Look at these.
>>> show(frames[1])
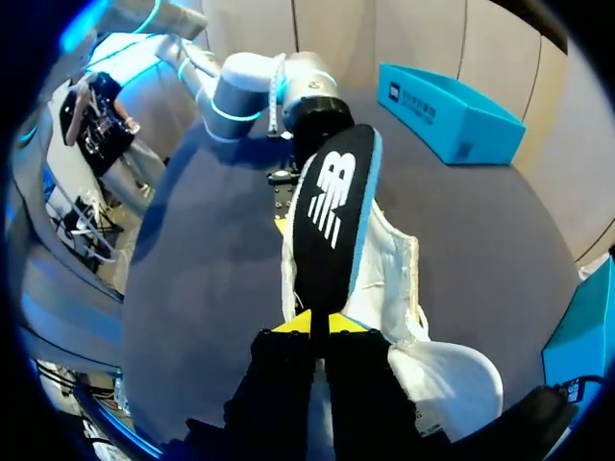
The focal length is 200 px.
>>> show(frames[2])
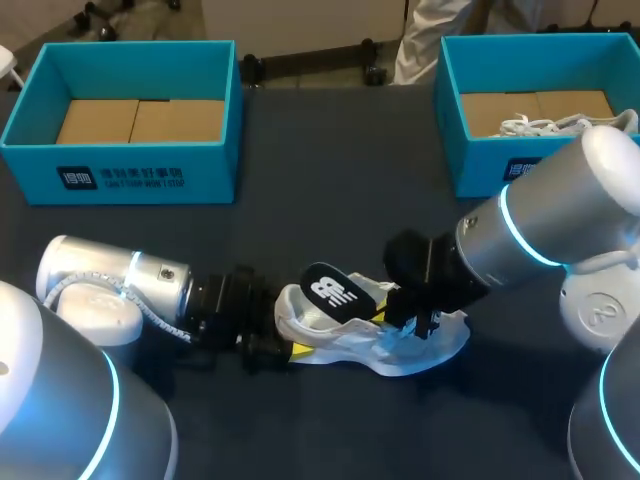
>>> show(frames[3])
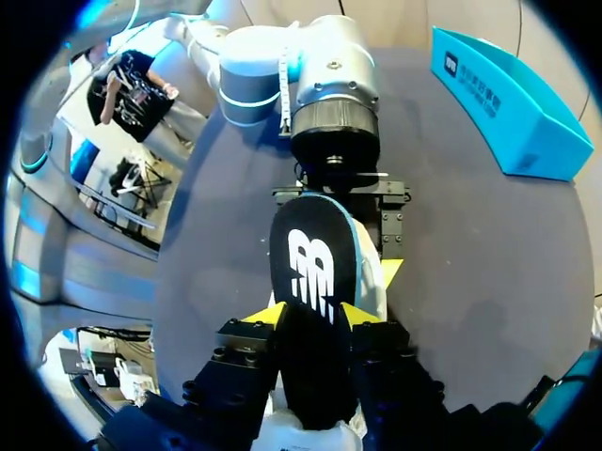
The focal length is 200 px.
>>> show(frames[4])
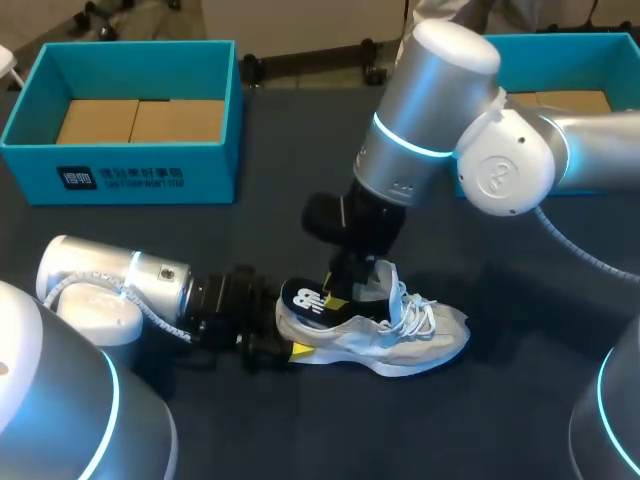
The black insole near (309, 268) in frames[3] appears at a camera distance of 11cm.
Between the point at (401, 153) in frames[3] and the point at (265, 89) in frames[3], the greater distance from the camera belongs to the point at (401, 153) in frames[3].
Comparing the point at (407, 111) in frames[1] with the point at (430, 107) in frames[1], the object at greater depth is the point at (407, 111) in frames[1].
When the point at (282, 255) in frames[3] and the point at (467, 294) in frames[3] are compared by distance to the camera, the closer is the point at (282, 255) in frames[3].
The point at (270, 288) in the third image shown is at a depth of 23cm.
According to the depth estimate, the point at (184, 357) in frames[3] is 22cm from the camera.
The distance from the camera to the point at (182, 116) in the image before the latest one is 96cm.
